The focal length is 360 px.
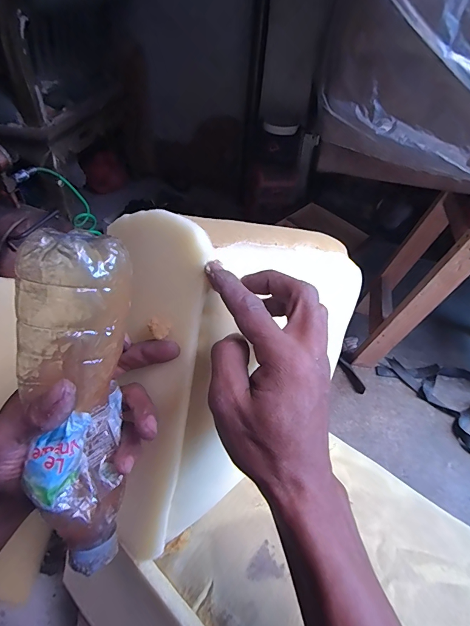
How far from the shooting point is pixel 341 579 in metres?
0.195

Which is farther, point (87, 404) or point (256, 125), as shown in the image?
point (256, 125)

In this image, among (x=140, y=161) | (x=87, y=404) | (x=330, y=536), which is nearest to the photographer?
(x=330, y=536)

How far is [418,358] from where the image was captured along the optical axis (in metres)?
1.015

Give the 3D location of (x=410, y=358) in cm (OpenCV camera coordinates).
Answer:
(49.4, 12.7, 102.2)

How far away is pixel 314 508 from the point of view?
0.207m

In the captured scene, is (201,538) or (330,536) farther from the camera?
(201,538)

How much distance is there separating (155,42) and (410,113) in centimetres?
98.8

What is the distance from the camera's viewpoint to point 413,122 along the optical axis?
2.025 feet

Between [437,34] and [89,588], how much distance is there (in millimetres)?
850

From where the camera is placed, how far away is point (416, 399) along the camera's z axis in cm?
91.0

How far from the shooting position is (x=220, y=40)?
1.267 metres

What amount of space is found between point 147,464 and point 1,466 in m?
0.111

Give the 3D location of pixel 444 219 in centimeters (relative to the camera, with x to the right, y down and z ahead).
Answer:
(50.3, -22.3, 86.9)

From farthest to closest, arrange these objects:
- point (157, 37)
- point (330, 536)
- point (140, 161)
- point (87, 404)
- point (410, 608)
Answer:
point (140, 161) → point (157, 37) → point (410, 608) → point (87, 404) → point (330, 536)

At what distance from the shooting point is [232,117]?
1489 mm

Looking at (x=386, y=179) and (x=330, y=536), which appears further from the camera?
(x=386, y=179)

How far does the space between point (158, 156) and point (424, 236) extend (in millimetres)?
1076

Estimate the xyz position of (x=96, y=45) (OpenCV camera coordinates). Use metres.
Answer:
(-0.411, -0.796, 1.079)

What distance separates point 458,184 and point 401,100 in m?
0.185

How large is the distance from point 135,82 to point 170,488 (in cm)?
138.8

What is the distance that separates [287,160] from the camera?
1150 mm

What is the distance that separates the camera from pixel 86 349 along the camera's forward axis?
8.59 inches
